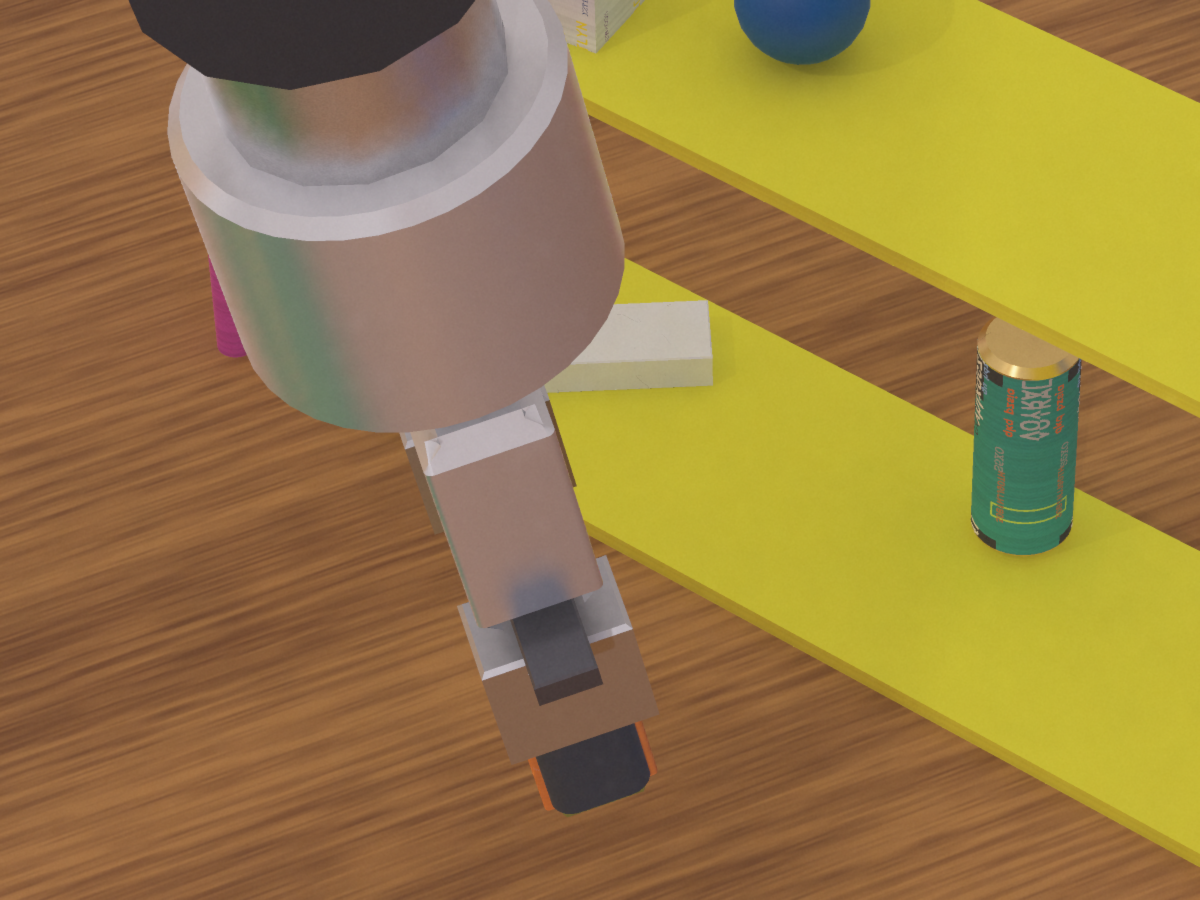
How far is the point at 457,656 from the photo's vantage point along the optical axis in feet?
8.772

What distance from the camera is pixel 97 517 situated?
2.753 m

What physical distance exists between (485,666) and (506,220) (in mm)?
109

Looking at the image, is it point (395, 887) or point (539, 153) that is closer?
point (539, 153)

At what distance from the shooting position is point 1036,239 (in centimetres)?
244.0

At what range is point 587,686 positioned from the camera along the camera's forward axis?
0.983m

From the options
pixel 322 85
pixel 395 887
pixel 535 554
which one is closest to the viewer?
pixel 322 85

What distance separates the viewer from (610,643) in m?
0.995

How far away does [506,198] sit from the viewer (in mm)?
919

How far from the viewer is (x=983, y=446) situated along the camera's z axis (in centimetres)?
266.0

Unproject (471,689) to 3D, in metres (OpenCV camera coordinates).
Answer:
(-0.066, 0.122, 2.657)

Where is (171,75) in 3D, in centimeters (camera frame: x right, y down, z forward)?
(-24.9, -21.7, 301.5)

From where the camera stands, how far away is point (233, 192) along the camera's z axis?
92.3 cm

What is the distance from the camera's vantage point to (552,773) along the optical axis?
1036 mm

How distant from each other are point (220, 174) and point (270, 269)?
0.063 ft

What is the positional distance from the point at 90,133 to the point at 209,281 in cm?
14.9

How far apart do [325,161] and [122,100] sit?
210.4 centimetres

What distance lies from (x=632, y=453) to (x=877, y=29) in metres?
0.320

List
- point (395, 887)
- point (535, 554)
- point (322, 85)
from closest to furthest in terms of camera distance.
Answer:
point (322, 85) < point (535, 554) < point (395, 887)

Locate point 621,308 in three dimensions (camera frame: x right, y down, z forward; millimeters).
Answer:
(12, -77, 2816)

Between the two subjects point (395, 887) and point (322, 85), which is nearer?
point (322, 85)

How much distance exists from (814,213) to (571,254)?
1.523 meters
